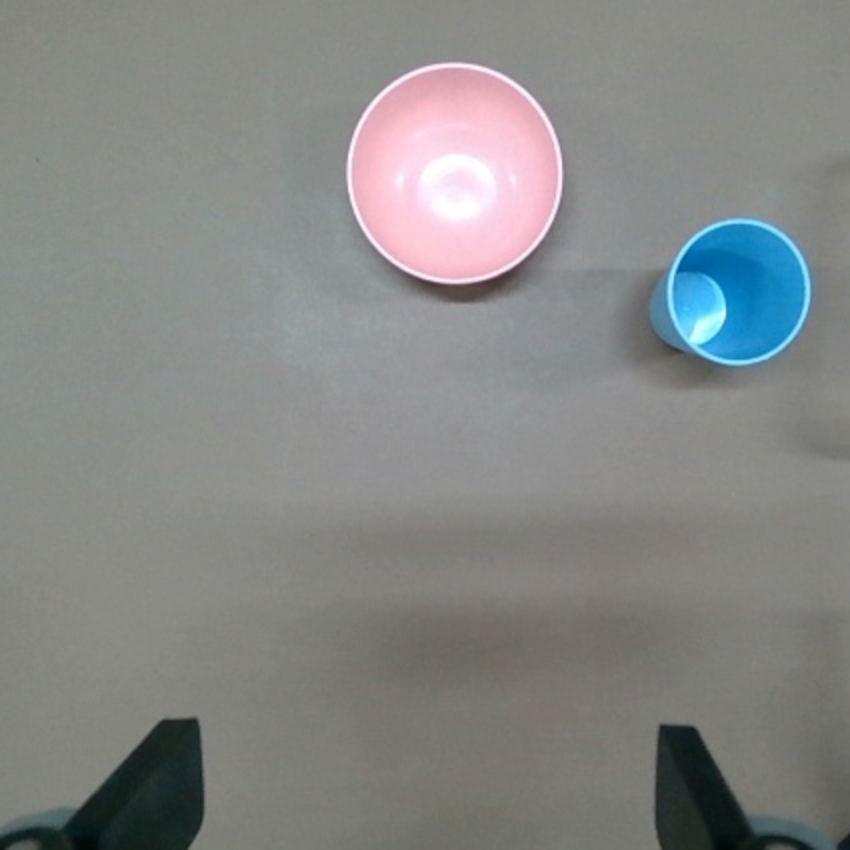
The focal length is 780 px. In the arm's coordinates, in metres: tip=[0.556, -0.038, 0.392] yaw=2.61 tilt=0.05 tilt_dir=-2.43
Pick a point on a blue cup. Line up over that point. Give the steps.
Blue cup: pixel (733, 297)
Spot straight below the gripper: (458, 504)
Gap right in the picture ≈ 0.190 m
Gap up in the picture ≈ 0.143 m
Picture right, in the arm's axes = (cos(yaw), sin(yaw)) = (cos(2.61), sin(2.61)) = (-0.862, 0.507)
Picture up, in the arm's axes = (-sin(yaw), cos(yaw)) = (-0.507, -0.862)
Move = gap right · picture right + gap up · picture up = 0.190 · (-0.862, 0.507) + 0.143 · (-0.507, -0.862) = (-0.236, -0.027) m
Goal = tip + move = (0.556, -0.038) + (-0.236, -0.027) = (0.320, -0.065) m
Distance to move = √((-0.236)² + (-0.027)²) = 0.238 m
Lined up before moving (within 0.02 m)? 0.238 ≥ 0.02, so no
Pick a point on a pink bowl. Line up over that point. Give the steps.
Pink bowl: pixel (453, 151)
Spot straight below the gripper: (458, 504)
Gap right in the picture ≈ 0.000 m
Gap up in the picture ≈ 0.243 m
Picture right, in the arm's axes = (cos(yaw), sin(yaw)) = (cos(2.61), sin(2.61)) = (-0.862, 0.507)
Picture up, in the arm's axes = (-sin(yaw), cos(yaw)) = (-0.507, -0.862)
Move = gap right · picture right + gap up · picture up = 0.000 · (-0.862, 0.507) + 0.243 · (-0.507, -0.862) = (-0.123, -0.209) m
Goal = tip + move = (0.556, -0.038) + (-0.123, -0.209) = (0.433, -0.247) m
Distance to move = √((-0.123)² + (-0.209)²) = 0.243 m
Lined up before moving (within 0.02 m)? 0.243 ≥ 0.02, so no
